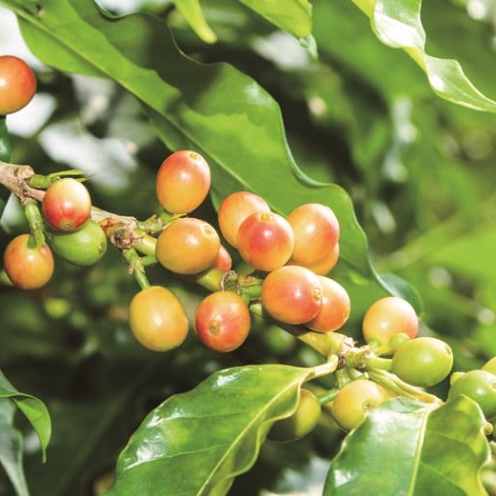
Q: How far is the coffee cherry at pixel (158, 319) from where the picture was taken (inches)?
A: About 11.5 in from the camera.
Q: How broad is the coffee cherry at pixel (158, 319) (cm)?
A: I'd say 1.3 cm.
